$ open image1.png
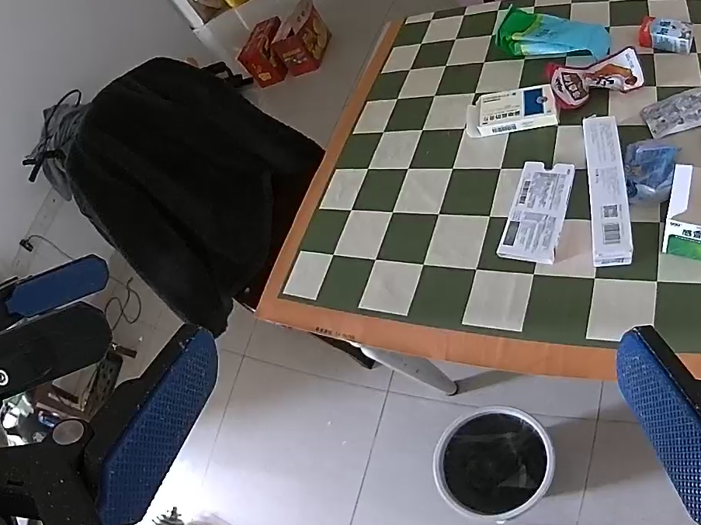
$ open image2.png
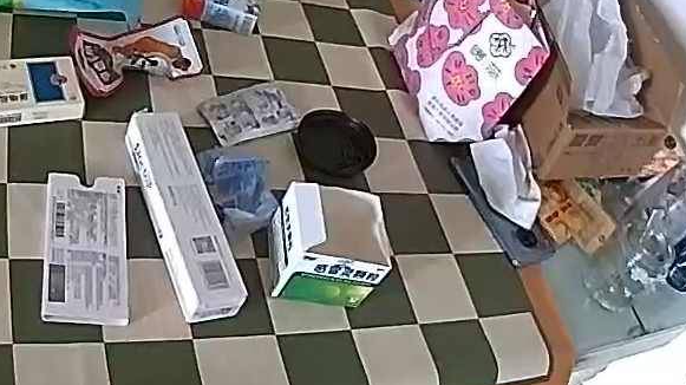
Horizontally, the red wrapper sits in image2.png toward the left.
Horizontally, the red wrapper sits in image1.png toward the right.
